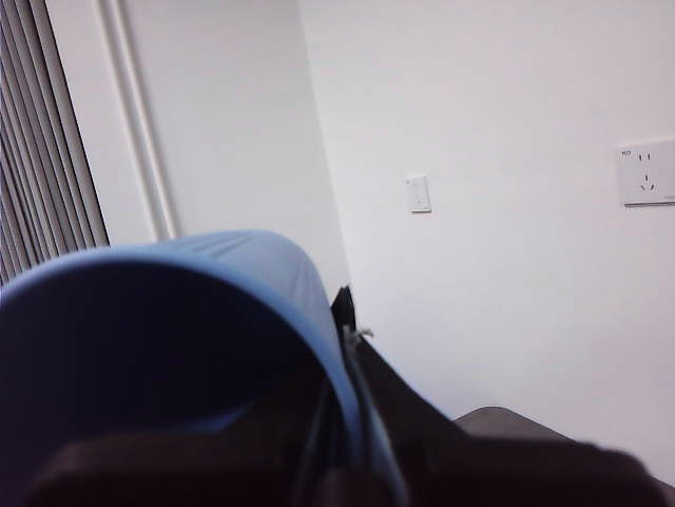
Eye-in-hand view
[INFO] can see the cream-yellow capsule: 0
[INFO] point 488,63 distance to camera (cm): 88.1
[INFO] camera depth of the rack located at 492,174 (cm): no rack in view
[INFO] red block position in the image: no red block visible
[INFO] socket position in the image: 645,173
